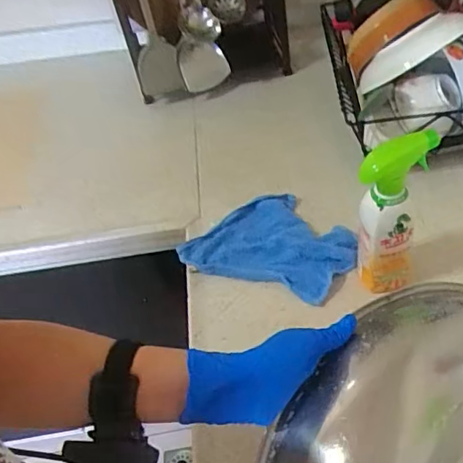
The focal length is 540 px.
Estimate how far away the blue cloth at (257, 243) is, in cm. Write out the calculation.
Opposite edges: (178, 254), (357, 245)
True size ≈ 26.6 cm
Size in pixels = sqrt((357 - 178)^2 + (254 - 245)^2) = 179 px
Distance from the camera = focal length * true size / size in pixels = 540 * 26.6 / 179 = 80.2 cm
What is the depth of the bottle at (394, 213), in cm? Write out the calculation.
Opposite edges: (408, 133), (372, 294)
True size ≈ 20.8 cm
Size in pixels = sqrt((408 - 372)^2 + (294 - 133)^2) = 165 px
Distance from the camera = focal length * true size / size in pixels = 540 * 20.8 / 165 = 68.1 cm
